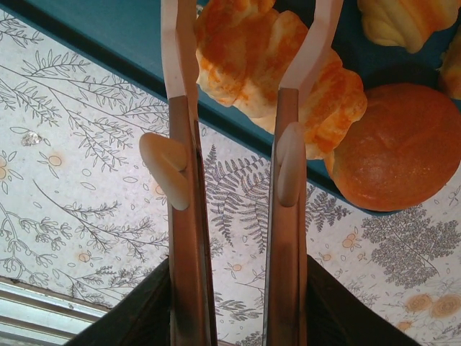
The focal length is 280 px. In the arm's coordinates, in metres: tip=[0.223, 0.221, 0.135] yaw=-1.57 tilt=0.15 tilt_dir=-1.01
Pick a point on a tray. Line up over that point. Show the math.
Tray: pixel (116, 32)
Spot straight below the gripper: (213, 154)
Gap right in the image ≈ -0.056 m
Gap up in the image ≈ 0.084 m
Image right, in the arm's axes = (cos(yaw), sin(yaw)) = (cos(-1.57), sin(-1.57)) = (0.001, -1.000)
Image up, in the arm's axes = (-sin(yaw), cos(yaw)) = (1.000, 0.001)
Move = gap right × image right + gap up × image up = -0.056 × (0.001, -1.000) + 0.084 × (1.000, 0.001) = (0.084, 0.056) m
New position = tip + move = (0.223, 0.221) + (0.084, 0.056) = (0.307, 0.277) m
Length of the move = √(0.084² + 0.056²) = 0.101 m
Already lined up (within 0.02 m)? 0.101 ≥ 0.02, so no
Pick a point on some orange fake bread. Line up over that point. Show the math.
Orange fake bread: pixel (402, 23)
Spot straight below the gripper: (213, 154)
Gap right in the image ≈ 0.104 m
Gap up in the image ≈ 0.083 m
Image right, in the arm's axes = (cos(yaw), sin(yaw)) = (cos(-1.57), sin(-1.57)) = (0.001, -1.000)
Image up, in the arm's axes = (-sin(yaw), cos(yaw)) = (1.000, 0.001)
Move = gap right × image right + gap up × image up = 0.104 × (0.001, -1.000) + 0.083 × (1.000, 0.001) = (0.083, -0.104) m
New position = tip + move = (0.223, 0.221) + (0.083, -0.104) = (0.306, 0.117) m
Length of the move = √(0.083² + (-0.104)²) = 0.133 m
Already lined up (within 0.02 m)? 0.133 ≥ 0.02, so no
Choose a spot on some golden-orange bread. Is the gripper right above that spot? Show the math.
Golden-orange bread: pixel (396, 156)
Spot straight below the gripper: (213, 154)
Gap right in the image ≈ 0.111 m
Gap up in the image ≈ 0.009 m
Image right, in the arm's axes = (cos(yaw), sin(yaw)) = (cos(-1.57), sin(-1.57)) = (0.001, -1.000)
Image up, in the arm's axes = (-sin(yaw), cos(yaw)) = (1.000, 0.001)
Move = gap right × image right + gap up × image up = 0.111 × (0.001, -1.000) + 0.009 × (1.000, 0.001) = (0.009, -0.111) m
New position = tip + move = (0.223, 0.221) + (0.009, -0.111) = (0.232, 0.110) m
Length of the move = √(0.009² + (-0.111)²) = 0.111 m
Lined up (within 0.02 m)? 0.111 ≥ 0.02, so no
